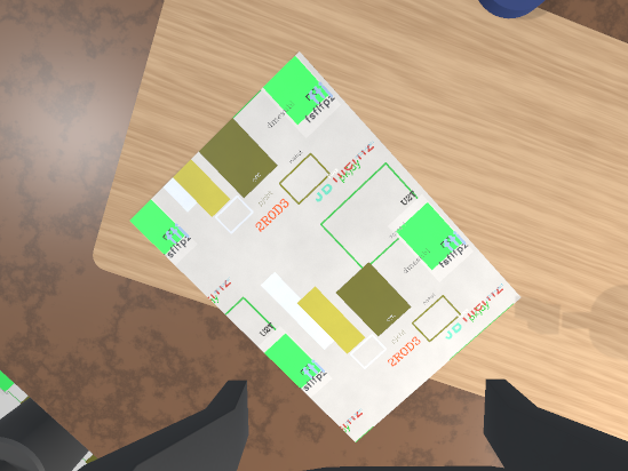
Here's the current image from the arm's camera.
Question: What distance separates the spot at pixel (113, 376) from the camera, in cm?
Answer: Approx. 43.4 cm.

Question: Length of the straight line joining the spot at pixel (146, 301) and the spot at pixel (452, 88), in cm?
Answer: Approx. 33.2 cm.

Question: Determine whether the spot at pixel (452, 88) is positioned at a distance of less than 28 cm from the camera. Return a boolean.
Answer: False

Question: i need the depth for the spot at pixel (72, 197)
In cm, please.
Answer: Approx. 41.4 cm.

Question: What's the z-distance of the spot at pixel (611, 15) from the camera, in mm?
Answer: Approx. 387 mm.

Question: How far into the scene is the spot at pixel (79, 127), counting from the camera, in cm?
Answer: Approx. 40.7 cm.

